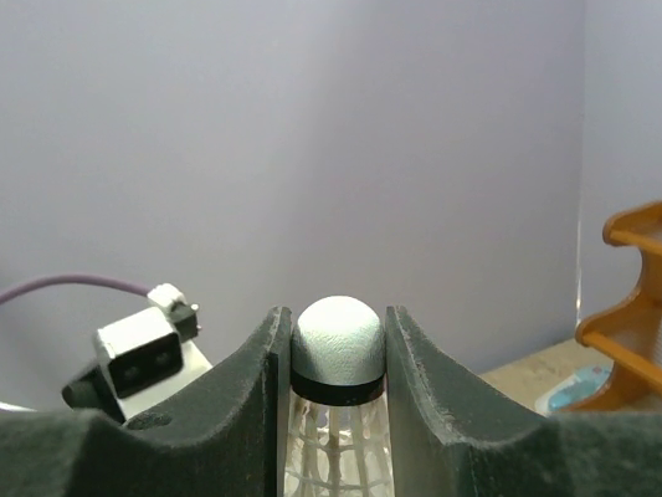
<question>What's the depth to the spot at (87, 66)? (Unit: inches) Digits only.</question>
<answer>24.6</answer>
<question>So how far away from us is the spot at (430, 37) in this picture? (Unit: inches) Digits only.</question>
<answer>29.2</answer>
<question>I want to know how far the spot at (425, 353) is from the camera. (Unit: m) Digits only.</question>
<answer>0.105</answer>
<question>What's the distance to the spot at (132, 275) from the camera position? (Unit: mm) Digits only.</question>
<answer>714</answer>
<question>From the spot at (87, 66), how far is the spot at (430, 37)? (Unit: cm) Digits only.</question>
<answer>43.9</answer>
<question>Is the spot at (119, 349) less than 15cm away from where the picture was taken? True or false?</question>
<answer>false</answer>
